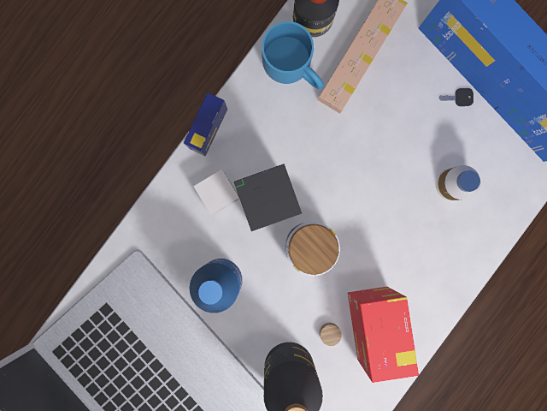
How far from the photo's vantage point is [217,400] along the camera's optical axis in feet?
3.56

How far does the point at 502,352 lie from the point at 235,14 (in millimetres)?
1115

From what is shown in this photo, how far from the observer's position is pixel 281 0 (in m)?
1.86

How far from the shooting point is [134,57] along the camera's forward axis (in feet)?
6.09

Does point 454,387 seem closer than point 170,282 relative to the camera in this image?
No

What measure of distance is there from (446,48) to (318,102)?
20.9cm

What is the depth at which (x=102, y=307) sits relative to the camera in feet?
3.57

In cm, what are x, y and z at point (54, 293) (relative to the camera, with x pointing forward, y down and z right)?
(184.1, 22.5, -56.4)

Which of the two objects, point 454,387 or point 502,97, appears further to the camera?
point 454,387

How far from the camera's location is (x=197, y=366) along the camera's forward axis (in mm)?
1087

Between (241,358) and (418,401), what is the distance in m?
0.89

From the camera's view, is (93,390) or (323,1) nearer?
(323,1)

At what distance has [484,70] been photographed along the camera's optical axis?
3.378 feet

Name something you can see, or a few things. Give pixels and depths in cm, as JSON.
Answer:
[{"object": "box", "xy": [206, 124], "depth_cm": 102.3}]

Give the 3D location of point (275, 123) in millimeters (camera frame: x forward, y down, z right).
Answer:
(1109, -126, 3)

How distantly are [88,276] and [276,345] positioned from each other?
12.14 inches

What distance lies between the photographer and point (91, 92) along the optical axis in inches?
73.01

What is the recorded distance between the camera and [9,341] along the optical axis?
6.029 feet
